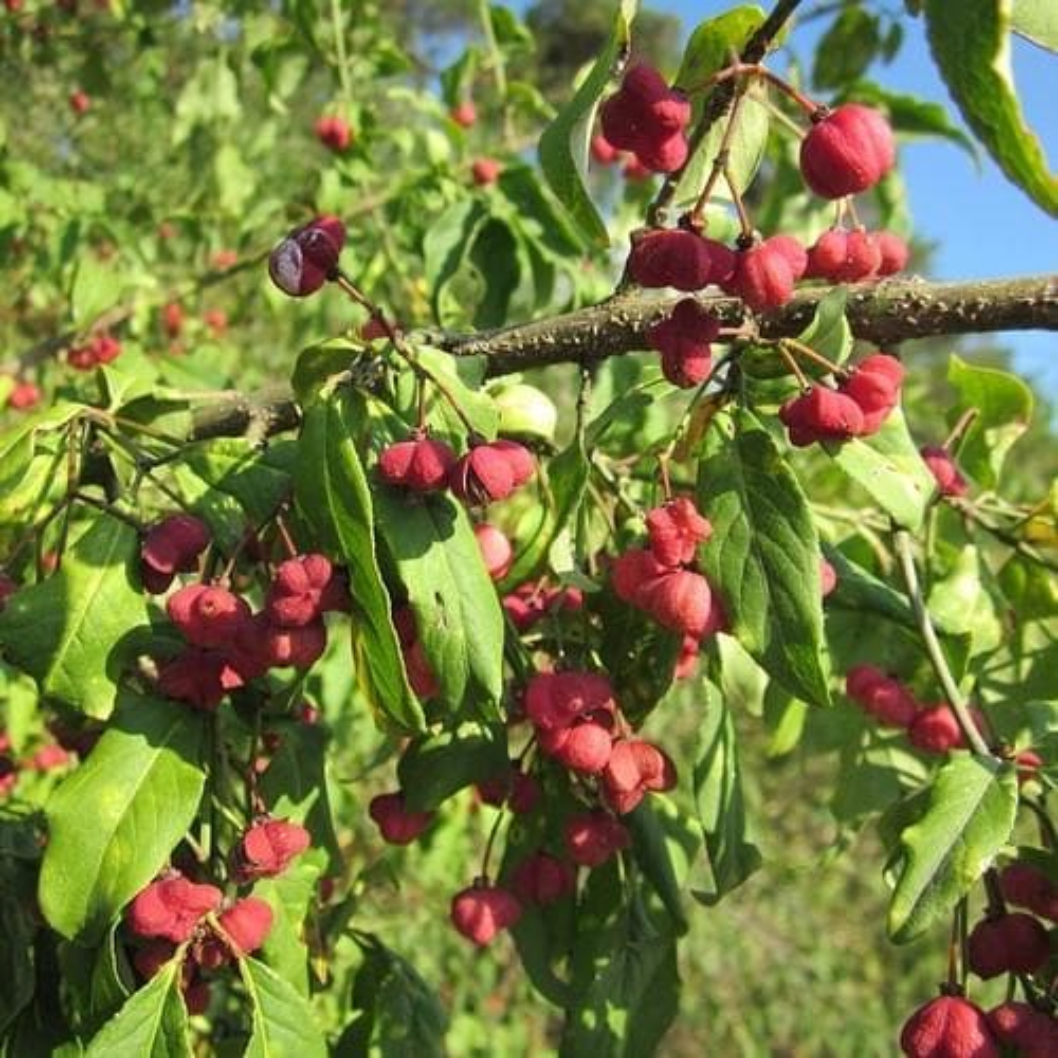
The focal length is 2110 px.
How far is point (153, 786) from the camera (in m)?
0.343
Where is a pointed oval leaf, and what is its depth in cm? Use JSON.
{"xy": [764, 557], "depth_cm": 33.1}
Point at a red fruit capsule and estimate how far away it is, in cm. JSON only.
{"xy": [847, 151], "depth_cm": 32.0}
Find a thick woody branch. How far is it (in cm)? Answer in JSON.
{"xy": [644, 307], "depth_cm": 34.3}
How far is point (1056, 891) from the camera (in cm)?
34.0
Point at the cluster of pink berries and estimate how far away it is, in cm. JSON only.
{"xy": [587, 830], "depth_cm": 38.1}
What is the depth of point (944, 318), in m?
0.323
